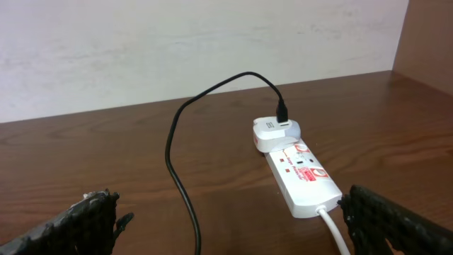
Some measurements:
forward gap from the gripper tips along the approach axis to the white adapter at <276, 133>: 227 mm
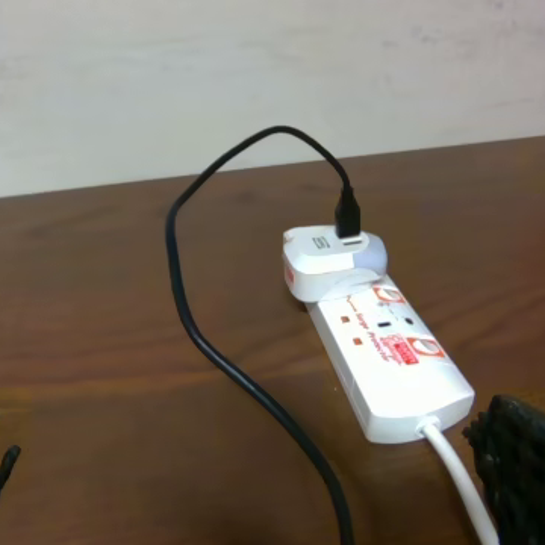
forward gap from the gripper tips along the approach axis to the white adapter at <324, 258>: 231 mm
